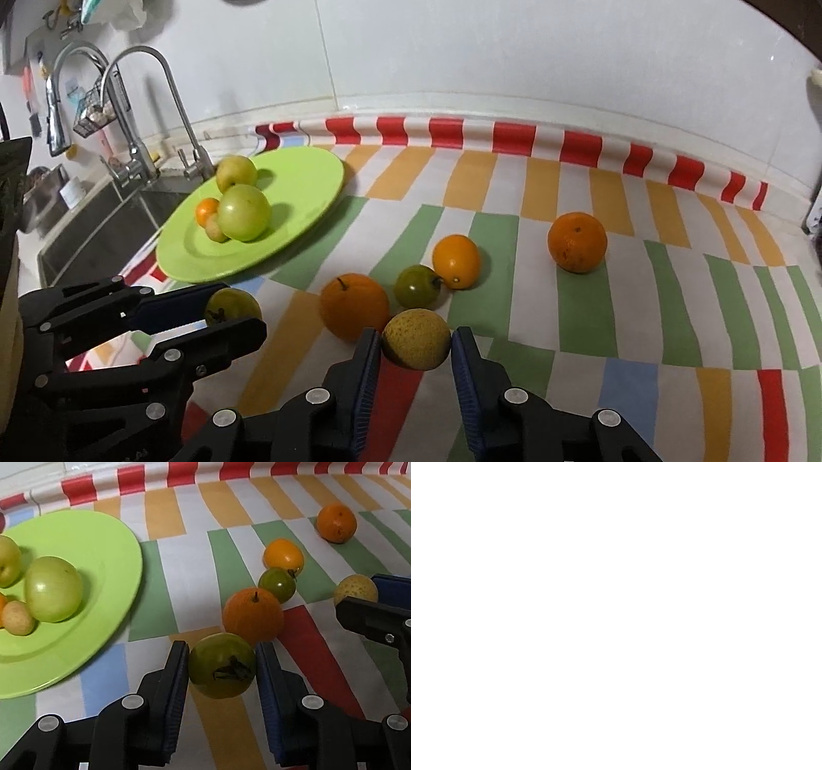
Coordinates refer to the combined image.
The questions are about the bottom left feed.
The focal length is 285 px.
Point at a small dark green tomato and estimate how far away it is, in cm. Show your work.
Position in the image: (276, 585)
Endpoints: (264, 573), (293, 594)
Apparent span = sqrt((293 - 264)^2 + (594 - 573)^2) = 36 px
Actual span: about 2.8 cm
Depth = focal length * actual span / apparent span = 285 * 2.8 / 36 = 22.2 cm
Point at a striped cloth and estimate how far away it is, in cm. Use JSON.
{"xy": [318, 559], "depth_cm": 26.1}
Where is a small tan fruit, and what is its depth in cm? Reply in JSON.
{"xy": [18, 617], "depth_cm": 17.2}
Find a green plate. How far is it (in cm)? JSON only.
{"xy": [114, 559], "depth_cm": 23.6}
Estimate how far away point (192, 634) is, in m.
0.20
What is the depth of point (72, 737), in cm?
6.4
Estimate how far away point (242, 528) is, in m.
0.29
